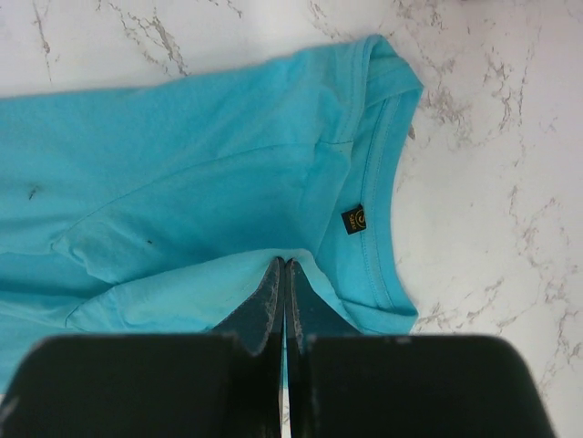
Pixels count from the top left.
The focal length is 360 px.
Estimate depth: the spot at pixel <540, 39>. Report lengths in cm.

The depth is 24.2 centimeters.

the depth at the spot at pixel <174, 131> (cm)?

It's about 23.6 centimeters away.

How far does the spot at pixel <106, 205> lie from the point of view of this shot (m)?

Depth: 0.242 meters.

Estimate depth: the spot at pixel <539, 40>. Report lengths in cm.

Somewhere near 24.2 centimeters.

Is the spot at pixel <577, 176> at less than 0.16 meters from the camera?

No

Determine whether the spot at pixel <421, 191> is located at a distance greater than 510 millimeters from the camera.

No

